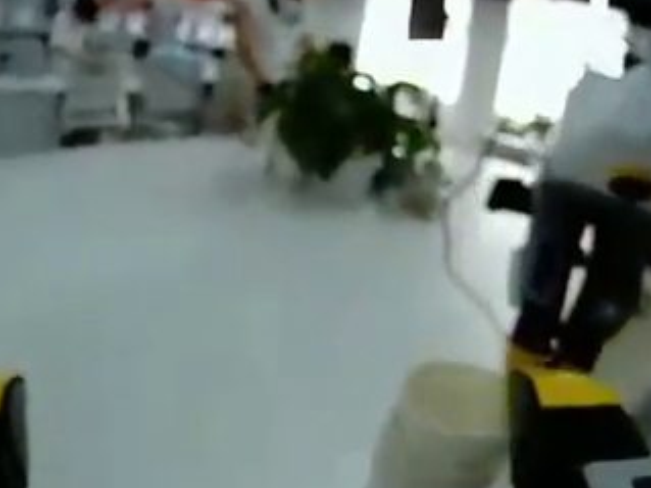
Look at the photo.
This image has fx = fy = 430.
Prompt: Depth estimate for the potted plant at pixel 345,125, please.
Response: The z-distance from the camera to the potted plant at pixel 345,125 is 82.8 cm.

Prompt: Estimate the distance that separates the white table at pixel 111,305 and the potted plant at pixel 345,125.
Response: The actual distance between the white table at pixel 111,305 and the potted plant at pixel 345,125 is close to 56.7 cm.

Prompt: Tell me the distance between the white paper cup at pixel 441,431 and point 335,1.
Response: The white paper cup at pixel 441,431 and point 335,1 sit about 647.8 cm from each other.

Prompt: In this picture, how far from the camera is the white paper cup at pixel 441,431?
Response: The white paper cup at pixel 441,431 has a depth from the camera of 19.3 cm.

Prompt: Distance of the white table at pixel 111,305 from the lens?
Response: From where the picture was taken, the white table at pixel 111,305 is about 43.5 cm away.

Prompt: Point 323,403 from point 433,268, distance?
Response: Measured in 3D, the distance from point 323,403 to point 433,268 is 37.5 cm.

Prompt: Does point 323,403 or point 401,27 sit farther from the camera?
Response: Between point 323,403 and point 401,27, the more distant from the lens is point 401,27.

